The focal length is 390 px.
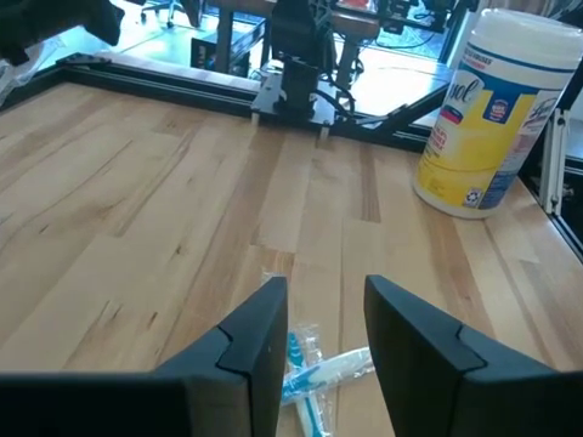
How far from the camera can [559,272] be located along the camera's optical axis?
40.8cm

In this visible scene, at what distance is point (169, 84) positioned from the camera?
0.652 m

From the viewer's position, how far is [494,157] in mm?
414

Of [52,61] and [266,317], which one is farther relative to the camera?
[52,61]

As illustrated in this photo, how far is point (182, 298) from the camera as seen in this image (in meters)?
0.304

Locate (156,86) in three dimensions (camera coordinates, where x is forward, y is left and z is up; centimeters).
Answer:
(60.7, 20.9, 20.3)

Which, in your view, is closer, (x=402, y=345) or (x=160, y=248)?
(x=402, y=345)

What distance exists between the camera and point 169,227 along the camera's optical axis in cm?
36.8

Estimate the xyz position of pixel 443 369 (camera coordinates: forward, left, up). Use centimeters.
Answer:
(6.2, -2.4, -2.4)

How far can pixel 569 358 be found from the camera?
314mm

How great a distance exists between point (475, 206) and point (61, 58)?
64.8 centimetres

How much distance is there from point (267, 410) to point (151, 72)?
27.05 inches

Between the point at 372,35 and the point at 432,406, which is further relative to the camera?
the point at 372,35

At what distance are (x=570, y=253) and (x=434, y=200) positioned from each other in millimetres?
162

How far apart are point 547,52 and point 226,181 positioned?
1.112ft

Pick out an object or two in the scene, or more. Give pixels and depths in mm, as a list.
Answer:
- desk [147,196]: 402 mm

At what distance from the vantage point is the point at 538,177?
1.846 ft

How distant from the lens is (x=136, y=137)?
1.641 feet
